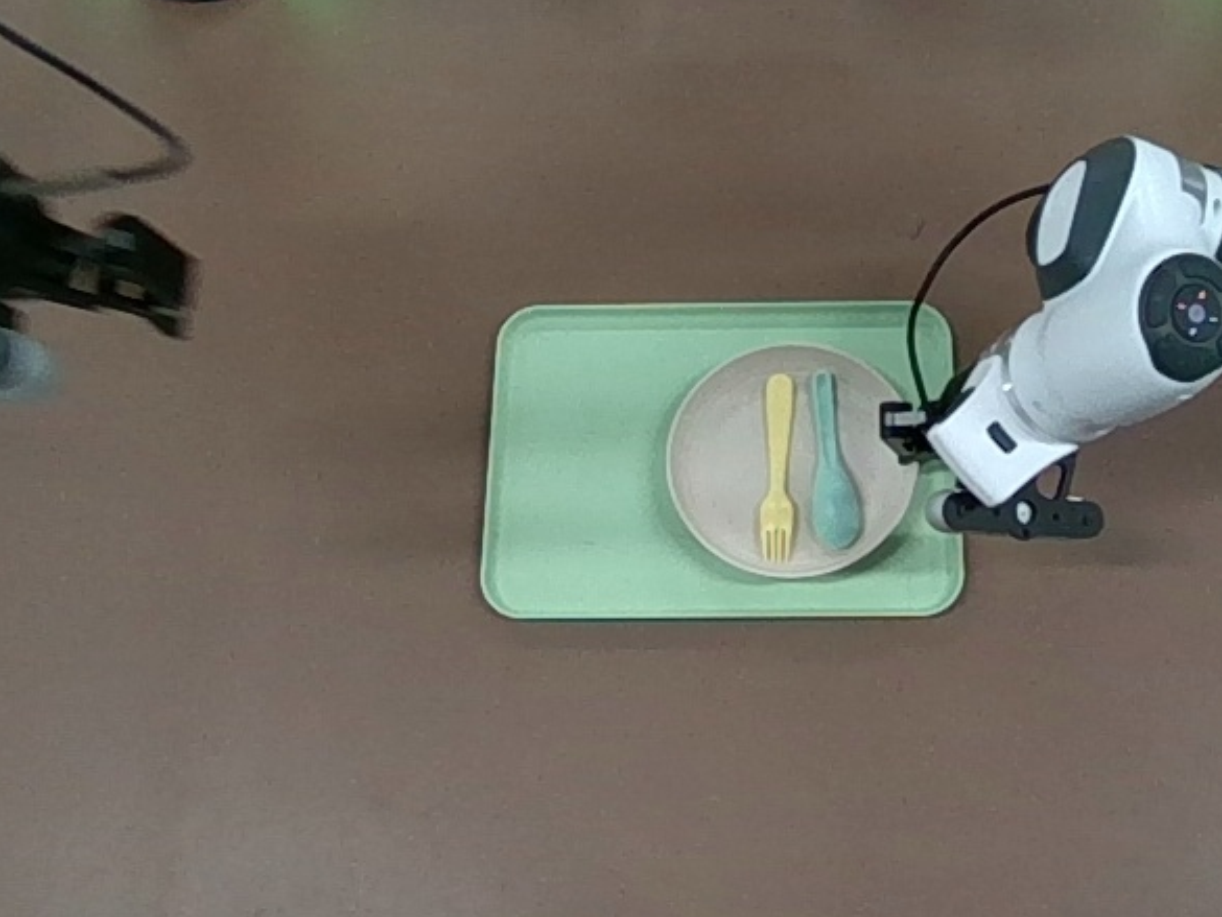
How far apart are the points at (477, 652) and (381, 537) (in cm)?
12.7
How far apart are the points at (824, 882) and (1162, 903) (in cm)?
24.7
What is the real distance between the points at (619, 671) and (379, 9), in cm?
67.1
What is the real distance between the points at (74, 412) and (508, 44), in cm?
50.1
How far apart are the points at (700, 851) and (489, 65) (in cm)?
72.3
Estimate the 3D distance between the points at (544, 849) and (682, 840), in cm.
10.3
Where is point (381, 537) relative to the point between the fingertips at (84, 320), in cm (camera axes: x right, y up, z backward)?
6.1, -15.3, -37.3
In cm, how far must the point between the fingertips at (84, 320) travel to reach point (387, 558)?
40.9
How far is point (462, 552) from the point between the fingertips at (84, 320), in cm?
41.1
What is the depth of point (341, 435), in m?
1.148
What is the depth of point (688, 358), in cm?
115.2
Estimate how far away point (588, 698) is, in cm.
106.7
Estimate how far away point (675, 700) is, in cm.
106.3
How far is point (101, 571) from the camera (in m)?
1.111
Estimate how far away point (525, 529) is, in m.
1.107
